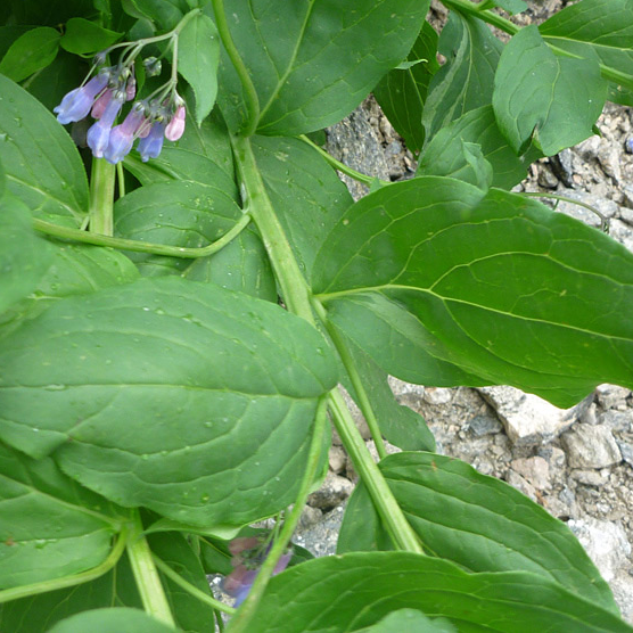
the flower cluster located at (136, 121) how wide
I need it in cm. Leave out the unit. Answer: 2.7
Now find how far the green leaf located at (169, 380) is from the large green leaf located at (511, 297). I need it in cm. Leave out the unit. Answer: 7.5
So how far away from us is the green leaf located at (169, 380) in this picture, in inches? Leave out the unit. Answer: 7.5
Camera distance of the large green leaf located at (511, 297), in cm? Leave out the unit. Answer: 22.1
